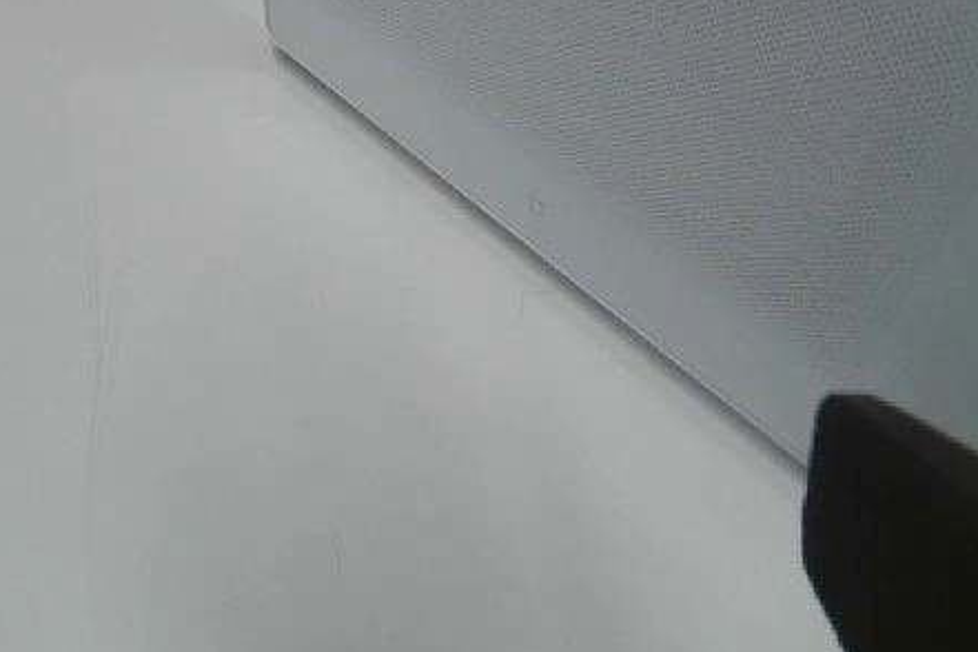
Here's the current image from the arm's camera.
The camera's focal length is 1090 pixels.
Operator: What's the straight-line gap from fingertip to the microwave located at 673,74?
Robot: I'd put it at 25.4 centimetres.
